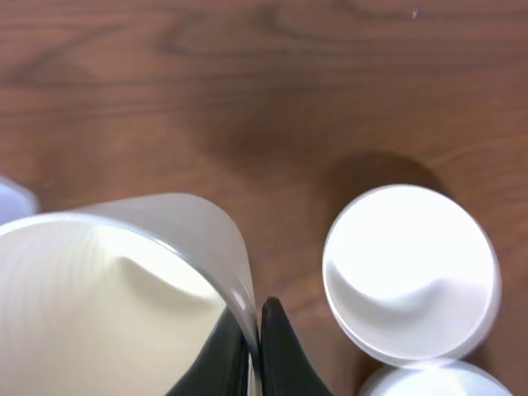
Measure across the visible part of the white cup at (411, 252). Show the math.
Real size ≈ 12.0 cm
Edge pixels: (411, 186), (411, 365)
Size in the image = 365 - 186 = 179 px
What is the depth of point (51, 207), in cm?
29.7
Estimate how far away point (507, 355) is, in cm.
27.6
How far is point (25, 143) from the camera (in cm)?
30.7
